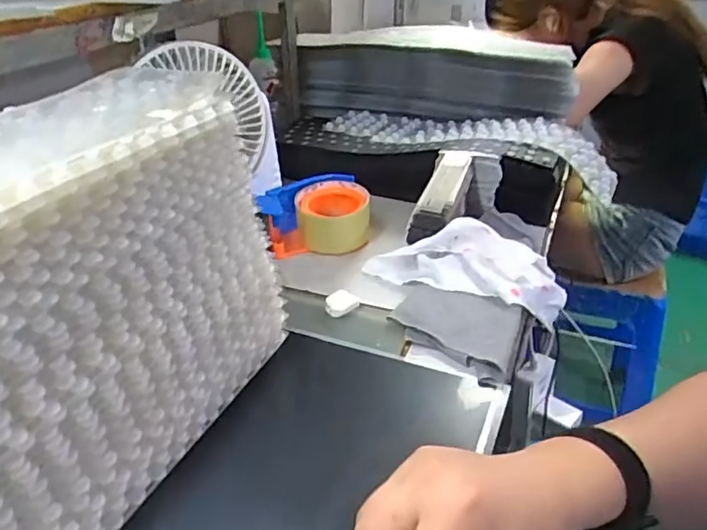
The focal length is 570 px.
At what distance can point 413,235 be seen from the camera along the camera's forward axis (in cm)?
59.5

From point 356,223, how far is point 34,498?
1.375 feet

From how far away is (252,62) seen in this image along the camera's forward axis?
3.493ft

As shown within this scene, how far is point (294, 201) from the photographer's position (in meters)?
0.651

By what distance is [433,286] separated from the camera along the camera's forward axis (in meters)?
0.552

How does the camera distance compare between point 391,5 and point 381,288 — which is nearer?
point 381,288

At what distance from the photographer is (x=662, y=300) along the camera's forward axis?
1.352 m

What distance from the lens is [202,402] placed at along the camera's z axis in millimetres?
394

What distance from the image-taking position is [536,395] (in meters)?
0.949

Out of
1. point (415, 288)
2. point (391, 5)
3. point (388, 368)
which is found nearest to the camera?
point (388, 368)

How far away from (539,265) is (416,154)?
232mm

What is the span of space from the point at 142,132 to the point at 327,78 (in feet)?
2.199

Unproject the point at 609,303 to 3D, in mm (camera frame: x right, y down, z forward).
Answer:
(611, 93, 1363)

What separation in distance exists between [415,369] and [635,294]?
1.083m

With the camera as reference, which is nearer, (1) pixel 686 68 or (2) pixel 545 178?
(2) pixel 545 178

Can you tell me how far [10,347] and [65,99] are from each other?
18.8 cm

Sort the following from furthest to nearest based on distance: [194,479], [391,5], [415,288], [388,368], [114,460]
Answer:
[391,5] → [415,288] → [388,368] → [194,479] → [114,460]

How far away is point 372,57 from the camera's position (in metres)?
0.904

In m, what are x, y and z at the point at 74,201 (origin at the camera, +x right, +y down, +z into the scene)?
(-0.138, -0.031, 0.282)

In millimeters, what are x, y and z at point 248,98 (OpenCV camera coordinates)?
(-124, -198, 679)

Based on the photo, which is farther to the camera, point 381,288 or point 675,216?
point 675,216

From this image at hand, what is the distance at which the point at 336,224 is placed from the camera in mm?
633

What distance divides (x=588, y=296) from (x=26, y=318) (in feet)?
4.266
